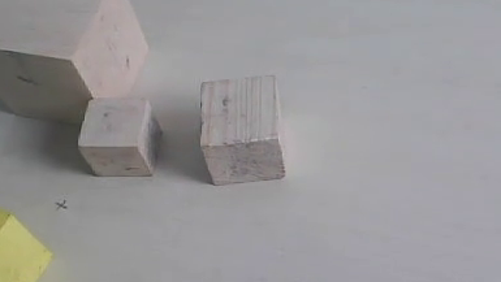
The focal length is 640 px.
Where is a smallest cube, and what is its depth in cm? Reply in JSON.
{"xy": [120, 137], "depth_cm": 41.1}
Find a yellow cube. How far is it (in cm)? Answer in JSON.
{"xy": [18, 257], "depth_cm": 38.6}
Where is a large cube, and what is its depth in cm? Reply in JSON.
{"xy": [56, 37], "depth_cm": 40.8}
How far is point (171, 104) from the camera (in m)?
0.471
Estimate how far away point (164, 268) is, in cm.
40.2
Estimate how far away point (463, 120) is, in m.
0.435
